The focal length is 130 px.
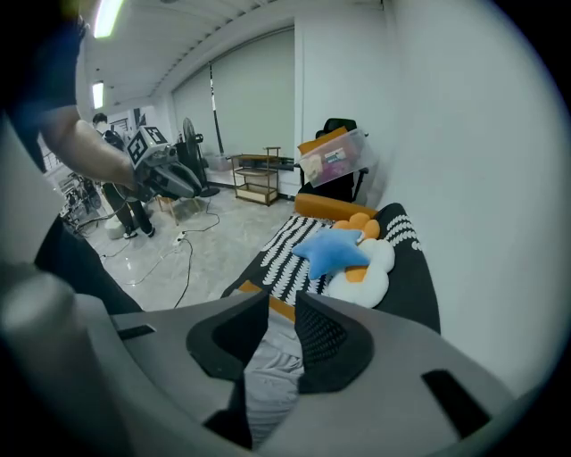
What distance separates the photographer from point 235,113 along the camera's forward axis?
1740 mm

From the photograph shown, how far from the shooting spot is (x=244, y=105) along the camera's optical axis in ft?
5.311

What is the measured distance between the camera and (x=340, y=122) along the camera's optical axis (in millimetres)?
1170

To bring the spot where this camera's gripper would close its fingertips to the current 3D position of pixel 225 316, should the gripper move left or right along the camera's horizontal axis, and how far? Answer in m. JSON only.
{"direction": "left", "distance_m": 0.026}

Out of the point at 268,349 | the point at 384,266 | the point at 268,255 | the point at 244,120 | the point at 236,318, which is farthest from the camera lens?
the point at 244,120

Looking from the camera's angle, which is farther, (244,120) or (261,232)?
(244,120)

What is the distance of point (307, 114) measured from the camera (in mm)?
1328

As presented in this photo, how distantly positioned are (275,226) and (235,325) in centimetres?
149.9

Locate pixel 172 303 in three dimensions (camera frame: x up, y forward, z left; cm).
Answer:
(-58.4, 74.8, 85.0)

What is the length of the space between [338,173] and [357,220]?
1.704 ft

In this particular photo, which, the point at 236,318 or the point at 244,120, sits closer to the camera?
the point at 236,318

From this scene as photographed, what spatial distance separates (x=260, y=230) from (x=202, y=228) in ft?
2.375

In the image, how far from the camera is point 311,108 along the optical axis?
1264 millimetres

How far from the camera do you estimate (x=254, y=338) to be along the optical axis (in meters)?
0.081

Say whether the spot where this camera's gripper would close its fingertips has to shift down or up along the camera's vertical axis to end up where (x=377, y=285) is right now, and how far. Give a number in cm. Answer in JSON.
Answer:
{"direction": "down", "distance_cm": 15.0}

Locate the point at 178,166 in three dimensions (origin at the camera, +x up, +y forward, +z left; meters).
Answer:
(0.145, 0.257, 0.257)

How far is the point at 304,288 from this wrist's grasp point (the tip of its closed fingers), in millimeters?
494

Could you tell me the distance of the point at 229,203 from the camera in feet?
6.474

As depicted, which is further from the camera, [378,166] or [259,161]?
[259,161]

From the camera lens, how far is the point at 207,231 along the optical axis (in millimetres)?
1439

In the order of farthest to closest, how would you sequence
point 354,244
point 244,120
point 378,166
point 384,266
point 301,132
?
point 244,120 → point 301,132 → point 378,166 → point 354,244 → point 384,266

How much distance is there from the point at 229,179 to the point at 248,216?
1.132 meters

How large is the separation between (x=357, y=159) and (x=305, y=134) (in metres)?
0.858

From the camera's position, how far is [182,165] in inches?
10.52

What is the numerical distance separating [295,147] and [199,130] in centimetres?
218.0

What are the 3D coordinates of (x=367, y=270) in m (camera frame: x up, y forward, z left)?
(-0.170, 0.462, -0.319)

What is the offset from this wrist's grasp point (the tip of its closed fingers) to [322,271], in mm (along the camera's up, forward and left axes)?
(-131, 410, -158)
